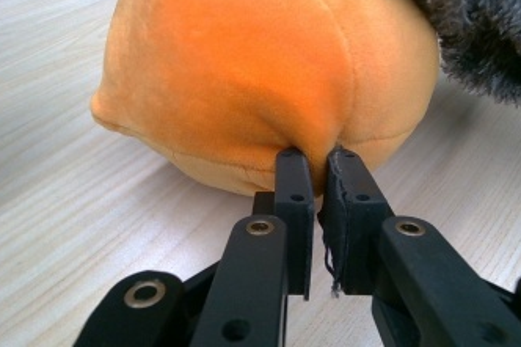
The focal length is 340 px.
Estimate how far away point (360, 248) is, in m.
0.080
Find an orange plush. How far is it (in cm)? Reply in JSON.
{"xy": [270, 60], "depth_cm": 9.0}
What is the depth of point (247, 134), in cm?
10.2
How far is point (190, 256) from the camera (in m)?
0.150
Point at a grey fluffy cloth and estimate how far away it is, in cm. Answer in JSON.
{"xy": [504, 13], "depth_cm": 12.3}
